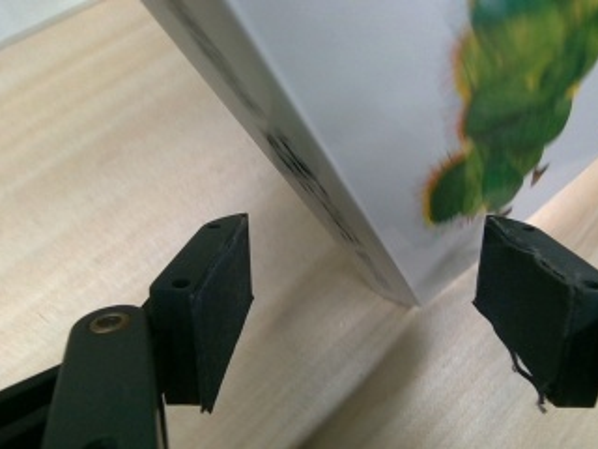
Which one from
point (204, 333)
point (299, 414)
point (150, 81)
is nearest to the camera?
point (204, 333)

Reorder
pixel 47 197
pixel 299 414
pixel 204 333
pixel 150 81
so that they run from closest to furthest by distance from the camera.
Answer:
pixel 204 333
pixel 299 414
pixel 47 197
pixel 150 81

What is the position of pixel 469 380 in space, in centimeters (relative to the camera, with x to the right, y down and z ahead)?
(5.1, 4.6, 11.5)

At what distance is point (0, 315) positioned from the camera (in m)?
0.119

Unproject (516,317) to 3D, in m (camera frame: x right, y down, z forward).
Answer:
(0.043, 0.018, 0.077)

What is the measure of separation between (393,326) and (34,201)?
0.390 feet

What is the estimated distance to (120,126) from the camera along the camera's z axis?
14.8 centimetres

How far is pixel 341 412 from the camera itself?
111 mm

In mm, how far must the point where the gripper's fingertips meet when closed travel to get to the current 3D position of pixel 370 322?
24

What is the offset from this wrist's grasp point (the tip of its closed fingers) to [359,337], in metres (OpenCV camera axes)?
(-0.001, 0.026, 0.008)

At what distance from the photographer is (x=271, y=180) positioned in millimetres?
142

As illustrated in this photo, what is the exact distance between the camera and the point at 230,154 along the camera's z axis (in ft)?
0.476

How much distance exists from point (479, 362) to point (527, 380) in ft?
0.051

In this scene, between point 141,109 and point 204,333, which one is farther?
point 141,109

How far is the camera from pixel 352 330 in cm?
12.1

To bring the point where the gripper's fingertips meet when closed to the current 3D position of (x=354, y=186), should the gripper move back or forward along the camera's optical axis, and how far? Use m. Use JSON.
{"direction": "back", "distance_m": 0.033}

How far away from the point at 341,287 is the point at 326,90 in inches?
2.89

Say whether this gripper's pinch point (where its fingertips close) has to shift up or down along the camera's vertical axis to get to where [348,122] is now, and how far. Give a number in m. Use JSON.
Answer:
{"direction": "up", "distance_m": 0.026}

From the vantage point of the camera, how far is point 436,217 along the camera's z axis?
0.285 ft

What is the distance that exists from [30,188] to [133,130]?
0.120 ft

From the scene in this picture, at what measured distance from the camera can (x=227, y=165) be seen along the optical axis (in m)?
0.143

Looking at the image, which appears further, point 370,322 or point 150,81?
point 150,81

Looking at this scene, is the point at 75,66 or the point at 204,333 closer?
the point at 204,333

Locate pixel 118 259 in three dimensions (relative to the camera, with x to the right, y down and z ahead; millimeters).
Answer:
(-54, 11, 127)

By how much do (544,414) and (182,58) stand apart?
0.176 metres

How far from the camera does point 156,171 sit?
14.1 cm

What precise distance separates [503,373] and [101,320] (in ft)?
0.359
